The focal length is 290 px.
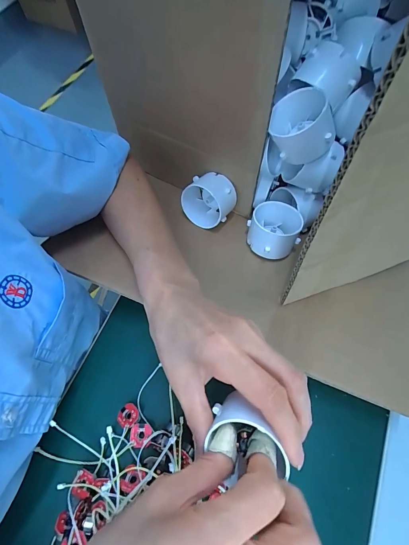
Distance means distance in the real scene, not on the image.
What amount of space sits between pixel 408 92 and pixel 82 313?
0.267m

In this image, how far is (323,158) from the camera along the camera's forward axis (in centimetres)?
25.3

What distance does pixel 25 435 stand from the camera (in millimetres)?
227

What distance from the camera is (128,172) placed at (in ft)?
0.957

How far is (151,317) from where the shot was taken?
221 mm

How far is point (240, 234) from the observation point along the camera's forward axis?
327mm

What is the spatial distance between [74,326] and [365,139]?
24.8cm

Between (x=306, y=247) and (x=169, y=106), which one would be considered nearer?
(x=306, y=247)

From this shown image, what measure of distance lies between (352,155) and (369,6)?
0.220 metres

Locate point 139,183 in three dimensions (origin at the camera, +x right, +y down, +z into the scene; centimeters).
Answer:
(-6.3, -8.6, 28.4)

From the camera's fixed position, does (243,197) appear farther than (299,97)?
Yes

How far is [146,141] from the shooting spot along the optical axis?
343 mm

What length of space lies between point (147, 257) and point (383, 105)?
17.8 centimetres

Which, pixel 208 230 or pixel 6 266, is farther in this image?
pixel 208 230

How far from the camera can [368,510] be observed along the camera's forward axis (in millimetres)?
244

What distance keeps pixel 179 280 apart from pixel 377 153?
15.4cm

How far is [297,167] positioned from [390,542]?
12.62 inches

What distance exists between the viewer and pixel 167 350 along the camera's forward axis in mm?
201

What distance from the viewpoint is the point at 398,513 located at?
24.4cm

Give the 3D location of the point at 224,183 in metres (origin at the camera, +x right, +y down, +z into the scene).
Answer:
(0.021, -0.093, 0.308)

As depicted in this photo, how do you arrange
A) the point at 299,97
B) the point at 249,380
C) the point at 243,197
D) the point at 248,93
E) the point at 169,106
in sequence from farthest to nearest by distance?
the point at 243,197, the point at 169,106, the point at 299,97, the point at 248,93, the point at 249,380

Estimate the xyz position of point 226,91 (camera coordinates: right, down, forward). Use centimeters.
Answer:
(1.5, -12.7, 20.6)

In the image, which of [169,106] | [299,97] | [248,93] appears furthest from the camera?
[169,106]
